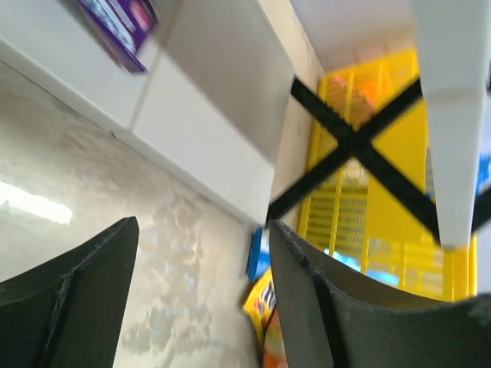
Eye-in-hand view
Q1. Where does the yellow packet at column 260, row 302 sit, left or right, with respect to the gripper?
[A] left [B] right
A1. [B] right

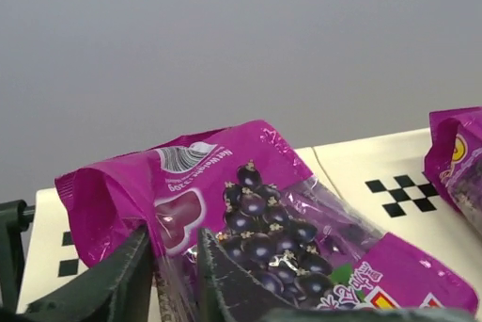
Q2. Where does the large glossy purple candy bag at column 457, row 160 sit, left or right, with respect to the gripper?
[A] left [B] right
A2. [B] right

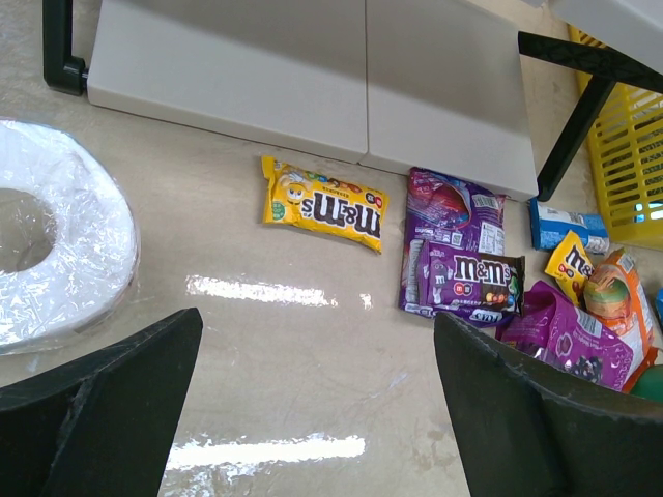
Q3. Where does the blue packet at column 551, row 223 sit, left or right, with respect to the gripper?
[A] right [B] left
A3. [A] right

